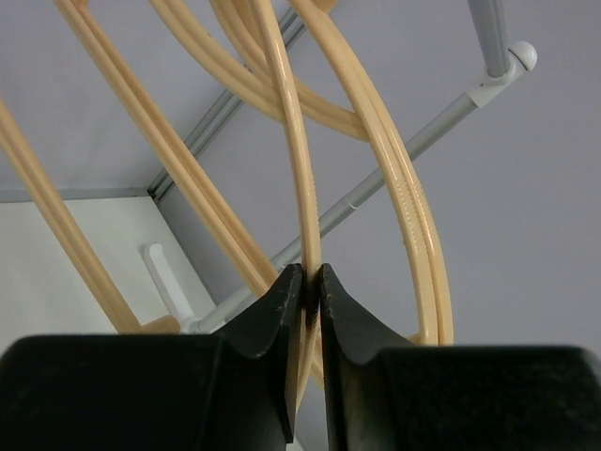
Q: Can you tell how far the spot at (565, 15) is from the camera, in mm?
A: About 461 mm from the camera.
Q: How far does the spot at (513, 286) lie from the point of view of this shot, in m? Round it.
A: 0.51 m or so.
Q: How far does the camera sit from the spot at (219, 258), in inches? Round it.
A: 30 in or so.
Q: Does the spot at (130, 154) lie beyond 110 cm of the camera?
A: no
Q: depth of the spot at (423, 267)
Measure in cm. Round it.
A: Depth: 13 cm.
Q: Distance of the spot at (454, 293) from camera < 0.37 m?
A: no
